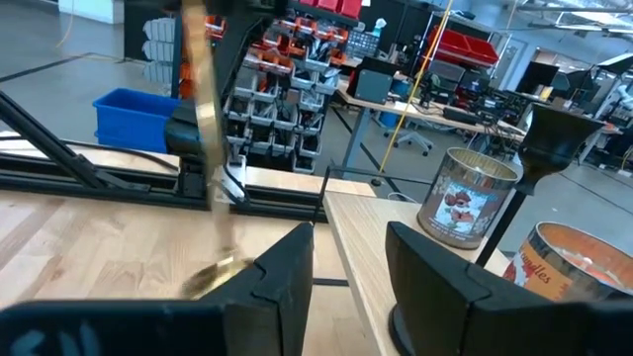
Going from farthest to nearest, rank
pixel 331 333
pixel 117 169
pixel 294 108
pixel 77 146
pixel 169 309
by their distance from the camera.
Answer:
pixel 294 108, pixel 77 146, pixel 117 169, pixel 331 333, pixel 169 309

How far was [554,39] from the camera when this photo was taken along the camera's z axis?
4498mm

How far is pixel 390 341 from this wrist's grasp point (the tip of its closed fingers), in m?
0.144

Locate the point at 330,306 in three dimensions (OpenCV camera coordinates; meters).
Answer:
(0.016, 0.168, 0.421)

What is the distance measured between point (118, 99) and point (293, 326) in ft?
8.301

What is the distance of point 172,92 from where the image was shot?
2465mm

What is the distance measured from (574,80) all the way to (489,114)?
10.866ft

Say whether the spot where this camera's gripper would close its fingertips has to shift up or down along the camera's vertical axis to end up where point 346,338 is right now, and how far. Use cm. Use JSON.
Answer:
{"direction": "down", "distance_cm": 17.4}

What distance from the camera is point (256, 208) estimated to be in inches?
21.61

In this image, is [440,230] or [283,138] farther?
[283,138]

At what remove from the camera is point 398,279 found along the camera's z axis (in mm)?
92

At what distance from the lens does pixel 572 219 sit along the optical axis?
3260 millimetres

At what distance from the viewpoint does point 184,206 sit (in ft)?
1.697

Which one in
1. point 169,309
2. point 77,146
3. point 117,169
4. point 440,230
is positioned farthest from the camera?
point 77,146

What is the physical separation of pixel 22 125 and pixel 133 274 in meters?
0.253

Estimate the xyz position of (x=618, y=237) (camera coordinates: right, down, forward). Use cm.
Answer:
(295.6, 57.8, 310.5)

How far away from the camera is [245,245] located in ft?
1.582

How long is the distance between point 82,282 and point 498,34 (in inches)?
217.47

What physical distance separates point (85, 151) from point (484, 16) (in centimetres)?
528.5

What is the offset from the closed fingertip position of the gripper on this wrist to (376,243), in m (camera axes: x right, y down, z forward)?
(0.046, 0.045, 0.201)

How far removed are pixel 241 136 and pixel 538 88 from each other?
434.7 centimetres

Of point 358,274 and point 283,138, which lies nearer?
point 358,274

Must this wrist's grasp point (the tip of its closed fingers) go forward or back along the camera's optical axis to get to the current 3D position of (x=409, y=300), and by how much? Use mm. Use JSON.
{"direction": "back", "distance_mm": 24}

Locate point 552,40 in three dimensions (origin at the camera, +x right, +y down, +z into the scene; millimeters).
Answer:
(3344, -1994, 4503)

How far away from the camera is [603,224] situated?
10.921ft

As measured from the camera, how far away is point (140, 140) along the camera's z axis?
79.17 inches

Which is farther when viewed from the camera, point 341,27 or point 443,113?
point 443,113
